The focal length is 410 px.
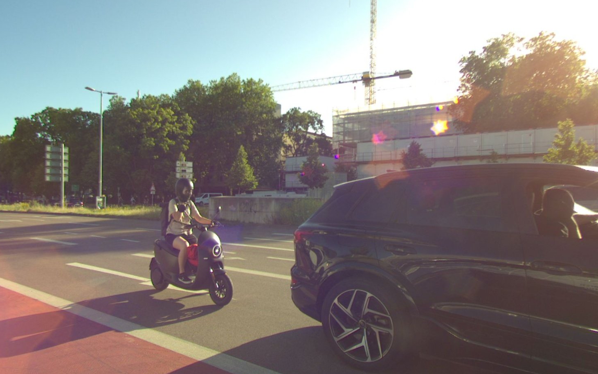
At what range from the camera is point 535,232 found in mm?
2824

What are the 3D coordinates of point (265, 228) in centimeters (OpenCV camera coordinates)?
(-138, 159, 1622)

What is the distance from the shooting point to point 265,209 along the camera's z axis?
16.6 m

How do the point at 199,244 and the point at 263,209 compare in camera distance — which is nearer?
the point at 199,244

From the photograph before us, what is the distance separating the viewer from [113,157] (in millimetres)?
57684

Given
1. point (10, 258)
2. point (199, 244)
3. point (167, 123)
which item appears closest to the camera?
point (199, 244)

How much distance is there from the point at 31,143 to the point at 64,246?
78.4 m

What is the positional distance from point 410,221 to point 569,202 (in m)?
1.48

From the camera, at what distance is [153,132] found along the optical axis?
63.0 metres

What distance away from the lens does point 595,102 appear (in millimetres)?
51172

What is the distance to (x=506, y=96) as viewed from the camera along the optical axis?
52415 mm

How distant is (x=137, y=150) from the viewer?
66.0 metres

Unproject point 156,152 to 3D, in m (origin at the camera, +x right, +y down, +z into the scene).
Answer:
(-22.85, -5.43, 63.33)

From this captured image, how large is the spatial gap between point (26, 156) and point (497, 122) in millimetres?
80405

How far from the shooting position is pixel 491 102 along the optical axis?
53.9 meters

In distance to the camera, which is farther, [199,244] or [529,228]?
[199,244]

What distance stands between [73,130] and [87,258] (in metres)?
74.7

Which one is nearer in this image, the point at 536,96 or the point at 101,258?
the point at 101,258

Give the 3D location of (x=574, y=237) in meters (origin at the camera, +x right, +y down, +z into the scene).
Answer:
(2.12, 0.38, 3.38)

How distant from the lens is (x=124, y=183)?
216 feet

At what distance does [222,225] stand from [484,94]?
5653cm

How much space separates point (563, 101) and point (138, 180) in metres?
57.5

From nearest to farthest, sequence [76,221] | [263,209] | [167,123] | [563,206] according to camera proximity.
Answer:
[563,206], [263,209], [76,221], [167,123]
